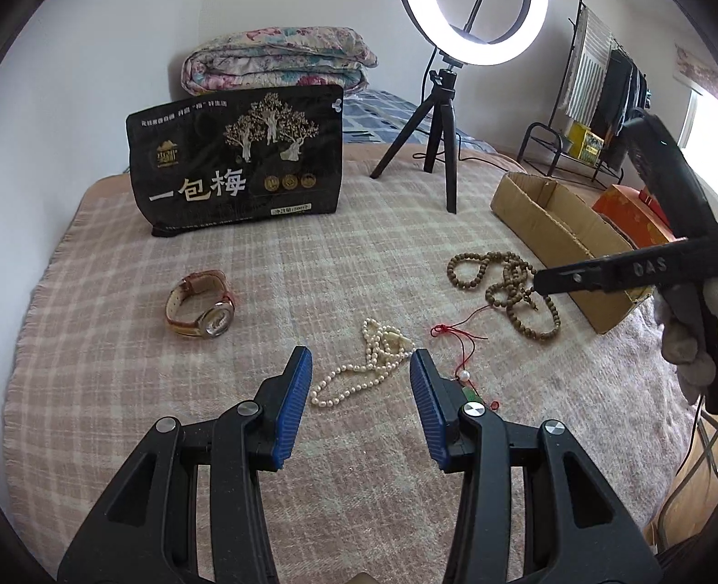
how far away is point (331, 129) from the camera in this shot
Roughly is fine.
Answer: Estimated at 26 cm.
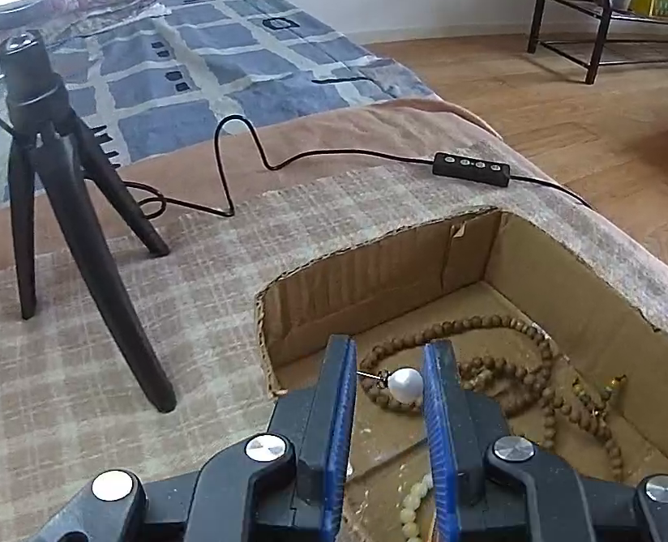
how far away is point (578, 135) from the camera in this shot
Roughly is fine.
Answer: Estimated at 120 cm.
